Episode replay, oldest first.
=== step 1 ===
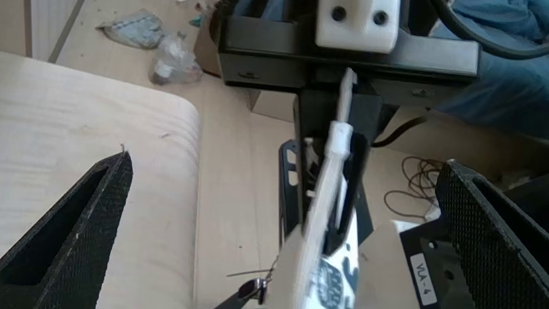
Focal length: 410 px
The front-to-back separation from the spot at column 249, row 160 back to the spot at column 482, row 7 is 1.0 ft.
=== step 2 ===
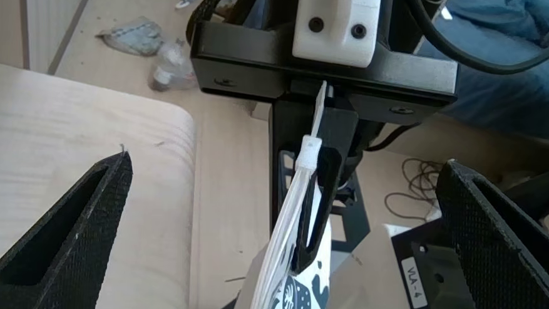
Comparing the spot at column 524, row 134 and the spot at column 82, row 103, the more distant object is the spot at column 524, row 134.
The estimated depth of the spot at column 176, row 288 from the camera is 1.0 ft.
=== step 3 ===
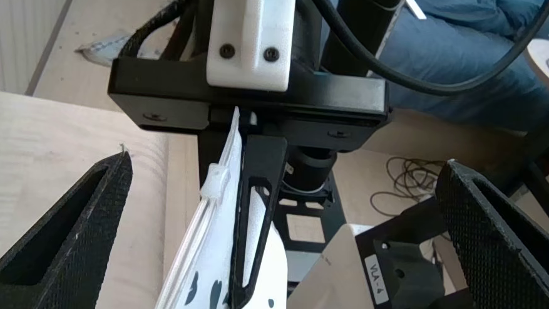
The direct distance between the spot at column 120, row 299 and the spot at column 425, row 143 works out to 6.0 ft.
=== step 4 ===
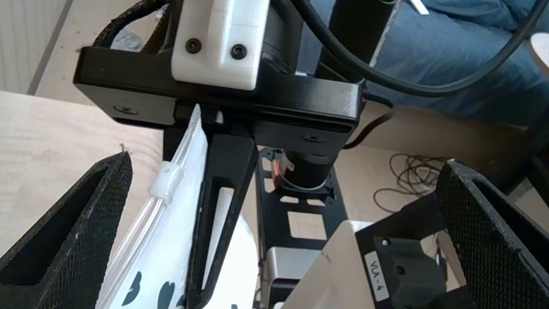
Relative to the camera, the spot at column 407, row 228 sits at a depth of 1.1 ft.
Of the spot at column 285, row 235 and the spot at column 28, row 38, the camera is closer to the spot at column 285, row 235.
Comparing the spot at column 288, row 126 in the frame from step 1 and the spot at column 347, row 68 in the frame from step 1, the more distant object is the spot at column 288, row 126 in the frame from step 1.
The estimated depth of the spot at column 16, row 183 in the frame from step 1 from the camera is 1.0 ft.
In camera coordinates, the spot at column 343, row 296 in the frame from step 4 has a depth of 1.1 ft.
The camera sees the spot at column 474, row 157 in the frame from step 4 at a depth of 6.6 ft.
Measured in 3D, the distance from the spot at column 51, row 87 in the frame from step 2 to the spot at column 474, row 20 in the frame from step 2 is 6.0 ft.
